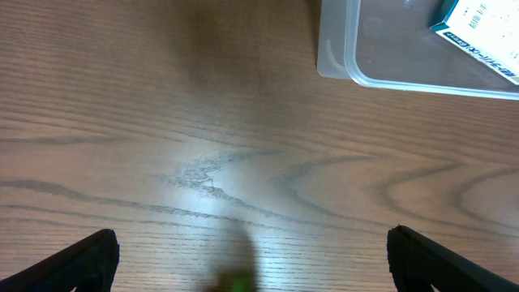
<question>camera image wise should i go up or down to be aiming at the container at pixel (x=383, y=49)</question>
<answer>Up</answer>
<question>How far apart sideways are the gripper tips and the container, and in what direction? Give it in inches. Round it. Say it as you would aloud.</question>
<answer>Five inches to the right</answer>
<question>Distance from the jaw tips to the container along the approach axis? Give it in inches. Round it. Say it as you would aloud.</question>
<answer>Eight inches</answer>
